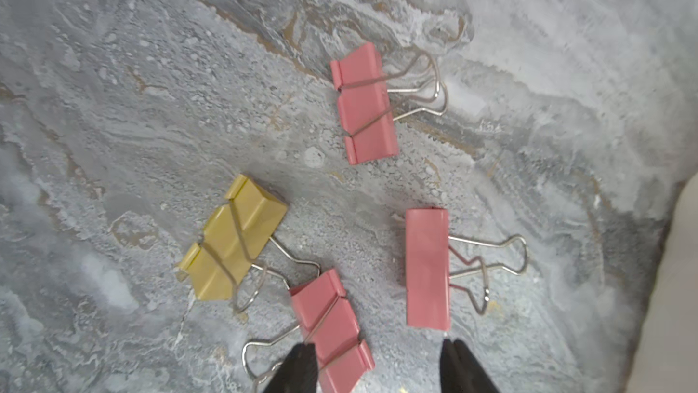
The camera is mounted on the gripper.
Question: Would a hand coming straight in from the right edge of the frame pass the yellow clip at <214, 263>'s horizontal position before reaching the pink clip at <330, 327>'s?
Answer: No.

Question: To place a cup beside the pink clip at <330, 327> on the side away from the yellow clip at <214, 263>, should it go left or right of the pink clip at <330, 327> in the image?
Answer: Right.

